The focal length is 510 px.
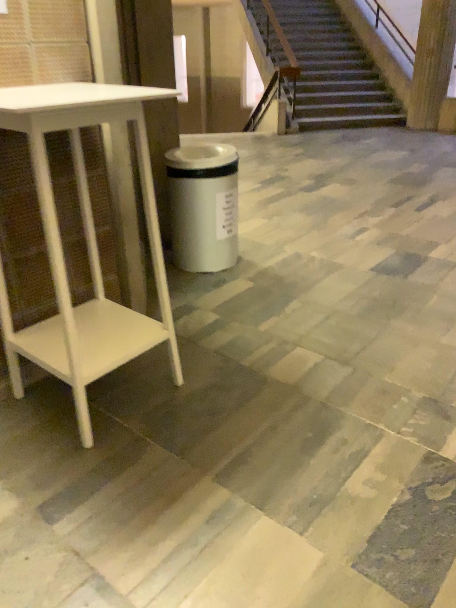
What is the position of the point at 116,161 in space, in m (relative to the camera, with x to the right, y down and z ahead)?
(-0.49, -0.60, 2.23)

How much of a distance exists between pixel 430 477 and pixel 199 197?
1976 millimetres

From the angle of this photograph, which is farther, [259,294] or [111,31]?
[259,294]

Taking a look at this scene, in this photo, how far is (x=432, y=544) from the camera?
1.47 meters

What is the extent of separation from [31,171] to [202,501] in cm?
124

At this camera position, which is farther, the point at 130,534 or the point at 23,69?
the point at 23,69

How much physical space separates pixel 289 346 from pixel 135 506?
1107 mm

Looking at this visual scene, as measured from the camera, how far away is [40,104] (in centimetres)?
139

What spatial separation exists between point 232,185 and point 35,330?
160 centimetres

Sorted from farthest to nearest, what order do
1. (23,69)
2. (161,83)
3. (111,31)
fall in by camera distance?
1. (161,83)
2. (111,31)
3. (23,69)

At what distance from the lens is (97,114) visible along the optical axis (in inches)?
61.0

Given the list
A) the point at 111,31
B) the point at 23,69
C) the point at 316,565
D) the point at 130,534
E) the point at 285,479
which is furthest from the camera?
the point at 111,31

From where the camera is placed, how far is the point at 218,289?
119 inches

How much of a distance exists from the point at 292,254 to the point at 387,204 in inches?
56.5

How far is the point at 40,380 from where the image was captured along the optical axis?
2.21 metres

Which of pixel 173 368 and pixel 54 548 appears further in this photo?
pixel 173 368

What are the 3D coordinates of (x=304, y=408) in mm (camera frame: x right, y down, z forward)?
(308, 445, 2027)

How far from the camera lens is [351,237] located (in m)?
3.76

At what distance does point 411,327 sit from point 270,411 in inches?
38.9

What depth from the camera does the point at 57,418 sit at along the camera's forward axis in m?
2.00

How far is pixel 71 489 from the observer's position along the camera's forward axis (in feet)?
5.49

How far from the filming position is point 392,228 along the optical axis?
3924 millimetres

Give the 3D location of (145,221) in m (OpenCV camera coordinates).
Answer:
(-0.36, -0.33, 2.19)
